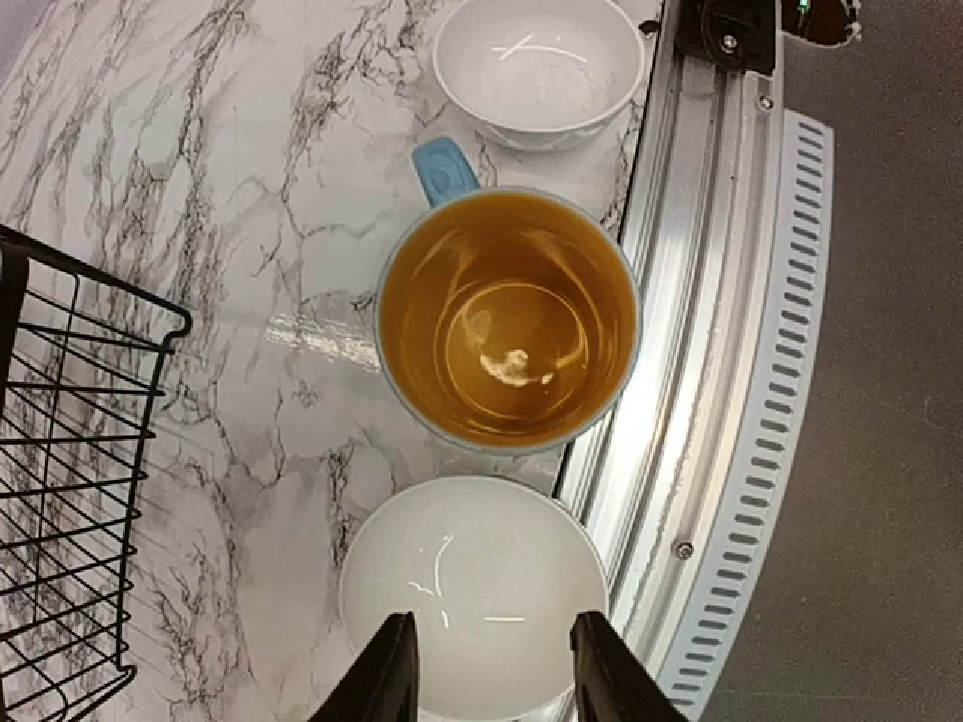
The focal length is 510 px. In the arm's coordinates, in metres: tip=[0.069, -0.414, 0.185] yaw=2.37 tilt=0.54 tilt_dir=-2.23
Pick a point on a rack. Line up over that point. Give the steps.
Rack: at (88, 339)
Where the gripper would land: (519, 515)
Gap right in the image ≈ -0.304 m
Gap up in the image ≈ 0.106 m
Image right, in the arm's axes = (cos(yaw), sin(yaw)) = (cos(2.37), sin(2.37)) = (-0.717, 0.697)
Image up, in the arm's axes = (-sin(yaw), cos(yaw)) = (-0.697, -0.717)
Move = gap right × image right + gap up × image up = -0.304 × (-0.717, 0.697) + 0.106 × (-0.697, -0.717) = (0.144, -0.288) m
Target = tip + move = (0.069, -0.414) + (0.144, -0.288) = (0.213, -0.702) m
Length of the move = √(0.144² + (-0.288)²) = 0.322 m
Lined up before the move (within 0.02 m)? 0.322 ≥ 0.02, so no
